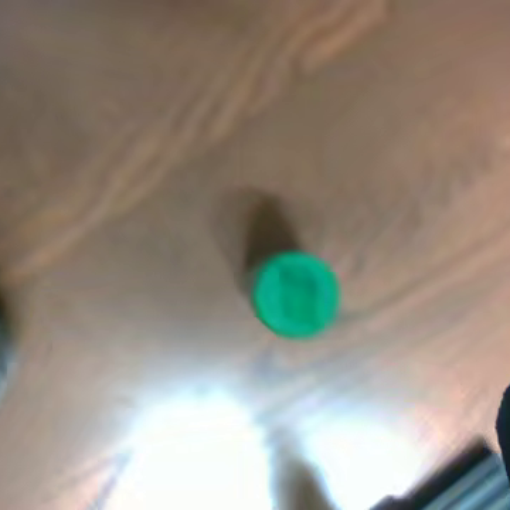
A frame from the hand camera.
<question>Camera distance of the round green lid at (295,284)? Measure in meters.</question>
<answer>That's 0.34m.</answer>
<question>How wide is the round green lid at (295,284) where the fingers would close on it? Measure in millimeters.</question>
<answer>I'd put it at 65mm.</answer>
